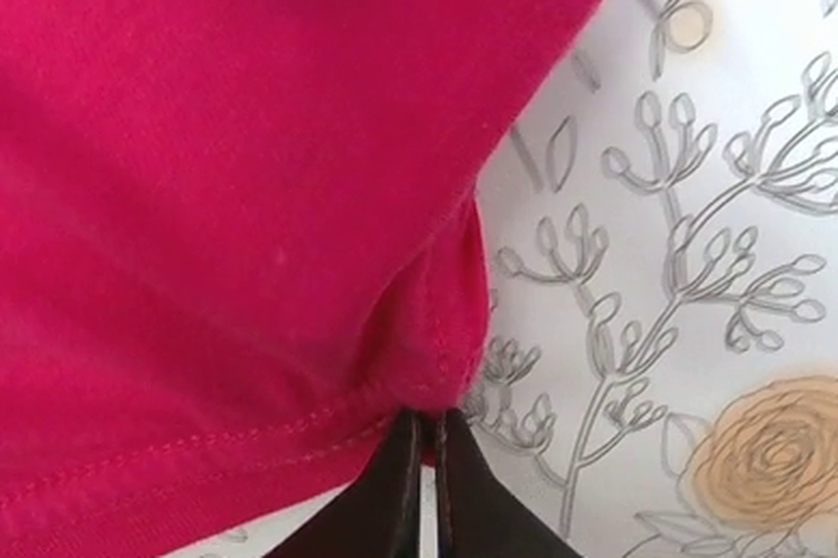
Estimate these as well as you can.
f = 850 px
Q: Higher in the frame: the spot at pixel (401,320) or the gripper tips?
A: the spot at pixel (401,320)
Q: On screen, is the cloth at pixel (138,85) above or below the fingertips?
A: above
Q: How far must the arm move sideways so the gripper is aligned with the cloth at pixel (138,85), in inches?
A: 1.6 to the left
